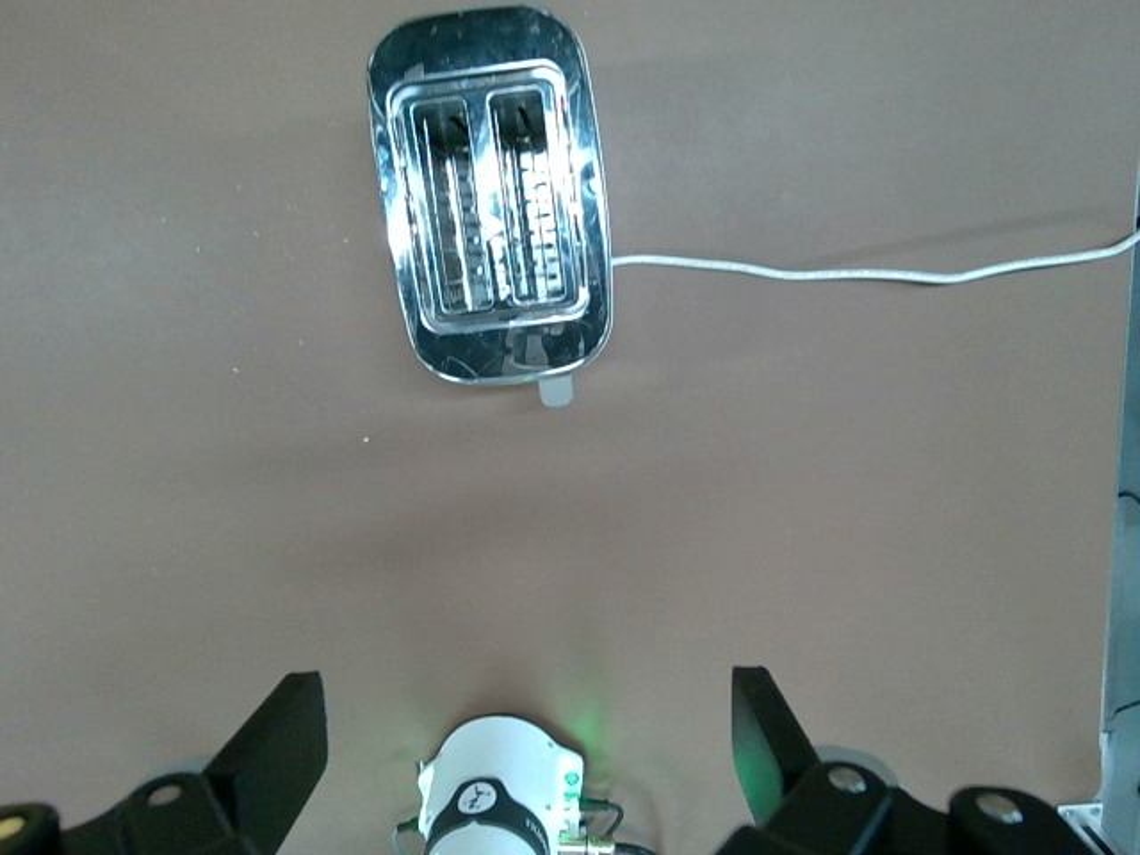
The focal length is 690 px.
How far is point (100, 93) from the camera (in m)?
0.617
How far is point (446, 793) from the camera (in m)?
0.701
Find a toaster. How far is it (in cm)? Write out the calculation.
Position in the image: (490, 196)
Edge pixels: (384, 227), (604, 190)
Span in the image = sqrt((604 - 384)^2 + (227 - 190)^2) = 223 px
Actual span ≈ 15.4 cm
Distance from the camera = focal length * actual span / span in the image = 690 * 15.4 / 223 = 47.7 cm
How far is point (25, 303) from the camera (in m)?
0.662
